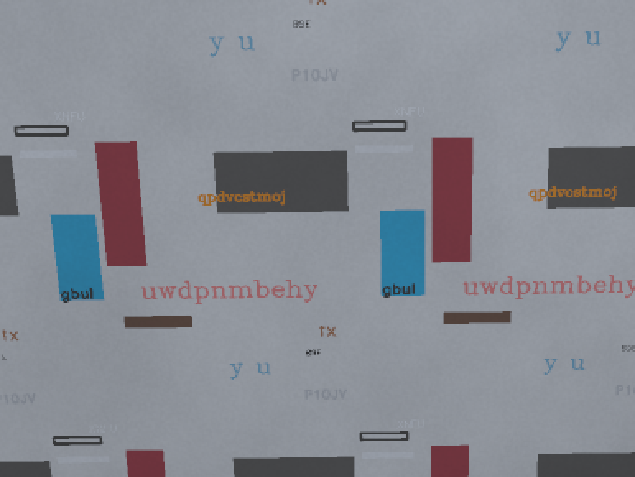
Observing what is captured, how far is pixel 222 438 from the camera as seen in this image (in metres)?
0.174

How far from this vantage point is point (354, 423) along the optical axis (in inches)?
6.70

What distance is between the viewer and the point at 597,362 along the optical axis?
0.162 meters

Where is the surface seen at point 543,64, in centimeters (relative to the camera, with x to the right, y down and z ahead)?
(4.7, -3.6, 15.0)

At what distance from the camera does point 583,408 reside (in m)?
0.165

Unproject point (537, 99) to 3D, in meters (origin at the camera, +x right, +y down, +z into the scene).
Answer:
(0.046, -0.029, 0.151)

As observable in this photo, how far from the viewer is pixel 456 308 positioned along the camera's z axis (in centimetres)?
16.2

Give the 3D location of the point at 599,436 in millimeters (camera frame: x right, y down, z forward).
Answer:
(66, 46, 166)

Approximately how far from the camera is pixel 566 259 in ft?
0.518

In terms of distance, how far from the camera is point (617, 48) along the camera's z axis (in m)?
0.148

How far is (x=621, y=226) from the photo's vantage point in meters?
0.155

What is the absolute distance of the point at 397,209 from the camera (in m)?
0.159
